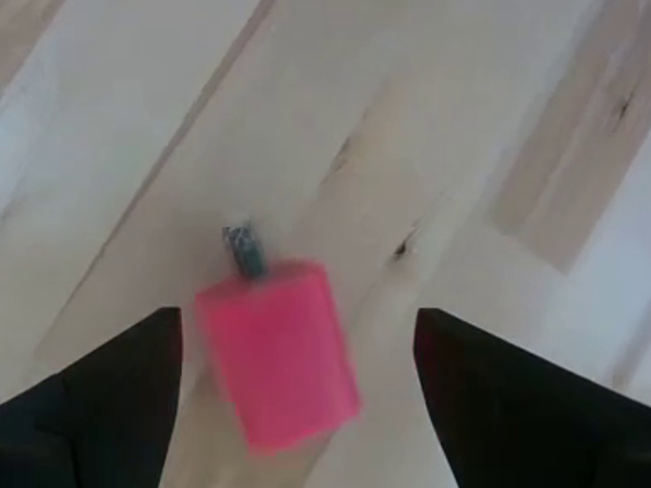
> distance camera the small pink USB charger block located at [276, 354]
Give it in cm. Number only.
13.3
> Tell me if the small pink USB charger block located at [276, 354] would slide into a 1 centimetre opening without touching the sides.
nope
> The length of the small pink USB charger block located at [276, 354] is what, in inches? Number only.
2.4
